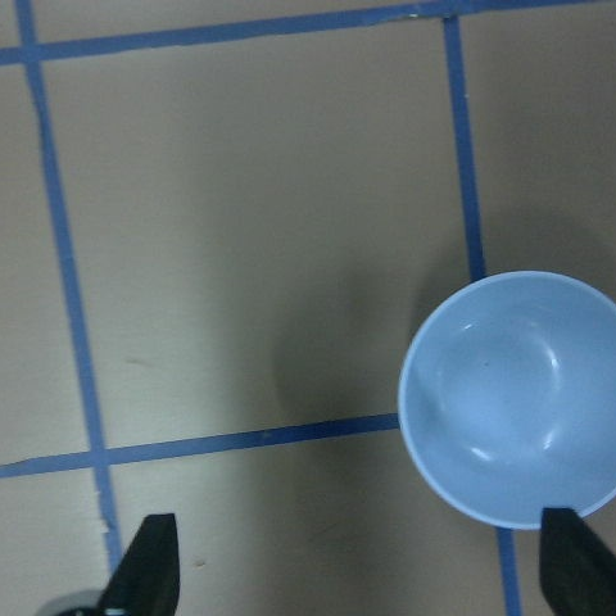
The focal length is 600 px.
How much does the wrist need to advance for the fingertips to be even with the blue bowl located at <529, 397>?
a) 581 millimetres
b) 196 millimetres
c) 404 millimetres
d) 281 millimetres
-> b
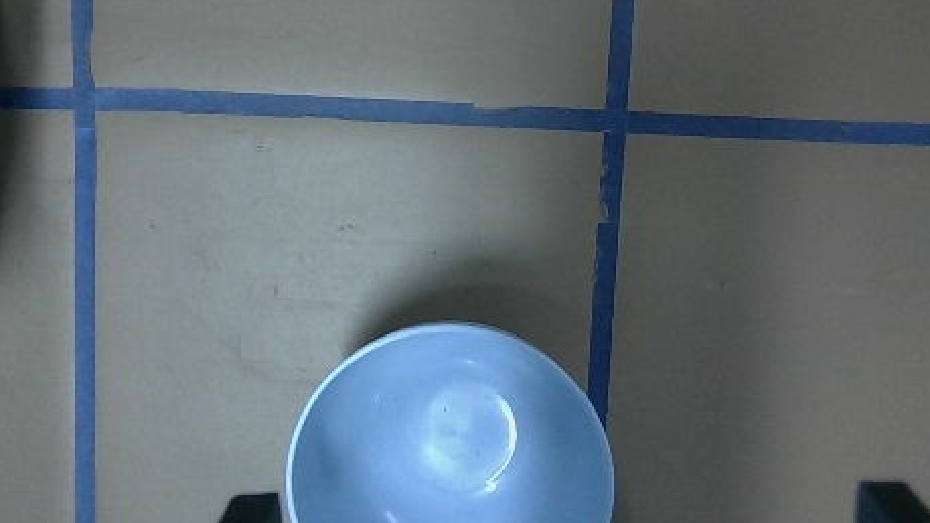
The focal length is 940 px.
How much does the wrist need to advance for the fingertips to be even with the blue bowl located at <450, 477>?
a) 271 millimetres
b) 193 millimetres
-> a
